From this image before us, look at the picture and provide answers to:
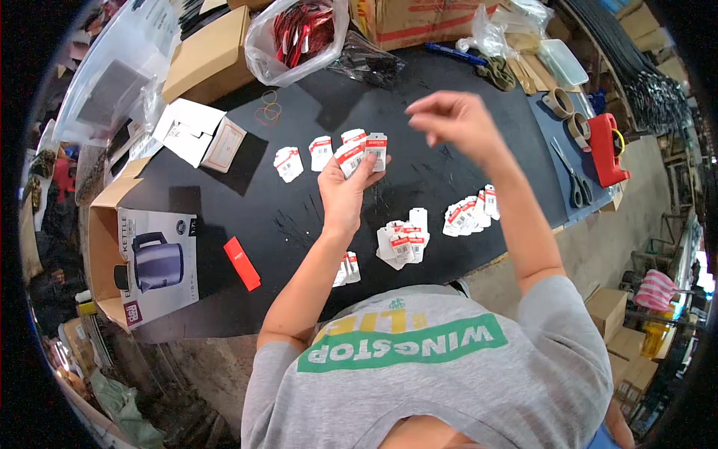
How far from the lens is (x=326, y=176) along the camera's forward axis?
11.90 inches

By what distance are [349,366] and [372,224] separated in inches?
10.13

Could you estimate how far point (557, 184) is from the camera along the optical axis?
0.403 meters

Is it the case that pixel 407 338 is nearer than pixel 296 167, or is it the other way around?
pixel 407 338

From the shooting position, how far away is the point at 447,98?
0.240 metres

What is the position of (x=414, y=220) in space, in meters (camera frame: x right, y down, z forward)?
(0.075, -0.002, 0.403)

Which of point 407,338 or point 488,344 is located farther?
point 407,338

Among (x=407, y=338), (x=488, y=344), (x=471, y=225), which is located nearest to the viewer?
(x=488, y=344)

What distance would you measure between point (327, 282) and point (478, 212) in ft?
0.967

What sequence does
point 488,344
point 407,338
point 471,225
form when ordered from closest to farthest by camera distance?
point 488,344 → point 407,338 → point 471,225

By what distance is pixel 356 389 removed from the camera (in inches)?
6.63

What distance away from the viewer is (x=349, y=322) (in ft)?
0.846

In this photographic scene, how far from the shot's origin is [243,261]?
405mm

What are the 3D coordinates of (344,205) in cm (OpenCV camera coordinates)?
(-3.4, -2.0, 28.6)

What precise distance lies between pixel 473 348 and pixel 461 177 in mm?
310

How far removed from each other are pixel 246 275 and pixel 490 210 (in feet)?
1.623

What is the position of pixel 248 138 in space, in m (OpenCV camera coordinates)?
(-0.264, -0.177, 0.416)

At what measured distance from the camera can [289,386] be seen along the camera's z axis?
0.174 metres

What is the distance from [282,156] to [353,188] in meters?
0.211

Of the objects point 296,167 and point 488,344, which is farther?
point 296,167

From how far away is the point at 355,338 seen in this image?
228mm

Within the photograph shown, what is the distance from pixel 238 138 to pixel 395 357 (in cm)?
47.3

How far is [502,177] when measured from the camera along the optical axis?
242 millimetres
